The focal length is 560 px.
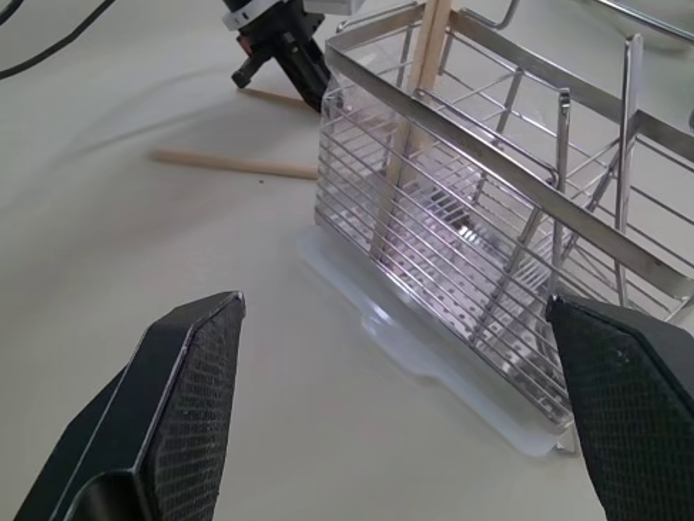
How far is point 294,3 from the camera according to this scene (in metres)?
0.40

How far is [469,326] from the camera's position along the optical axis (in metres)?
0.32

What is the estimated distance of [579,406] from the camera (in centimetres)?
9.2

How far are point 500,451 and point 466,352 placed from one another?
0.184 feet

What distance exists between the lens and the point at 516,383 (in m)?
0.30

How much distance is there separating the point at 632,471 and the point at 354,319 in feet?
0.85

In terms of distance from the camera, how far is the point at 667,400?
69 millimetres

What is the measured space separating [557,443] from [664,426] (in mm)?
249

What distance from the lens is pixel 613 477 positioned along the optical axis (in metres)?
0.08

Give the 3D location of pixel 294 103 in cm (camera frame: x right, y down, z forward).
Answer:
(-4.4, -13.0, 46.4)

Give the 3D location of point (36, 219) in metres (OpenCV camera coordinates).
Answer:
(-0.203, -0.027, 0.354)

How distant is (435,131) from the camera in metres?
0.25

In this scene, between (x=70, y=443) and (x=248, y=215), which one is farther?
(x=248, y=215)

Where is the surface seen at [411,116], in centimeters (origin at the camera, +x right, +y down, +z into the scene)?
(2.8, -6.5, 25.5)

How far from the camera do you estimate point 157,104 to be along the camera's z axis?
44.7 cm

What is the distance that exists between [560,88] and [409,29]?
0.301 feet

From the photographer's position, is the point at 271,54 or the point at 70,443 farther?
the point at 271,54

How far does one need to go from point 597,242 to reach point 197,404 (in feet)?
0.60

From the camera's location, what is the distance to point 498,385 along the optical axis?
0.31m

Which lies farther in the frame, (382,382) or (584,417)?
(382,382)

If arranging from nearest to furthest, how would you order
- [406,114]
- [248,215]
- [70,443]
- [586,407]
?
[70,443], [586,407], [406,114], [248,215]

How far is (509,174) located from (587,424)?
5.99 inches

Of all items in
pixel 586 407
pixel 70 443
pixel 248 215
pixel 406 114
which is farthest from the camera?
pixel 248 215
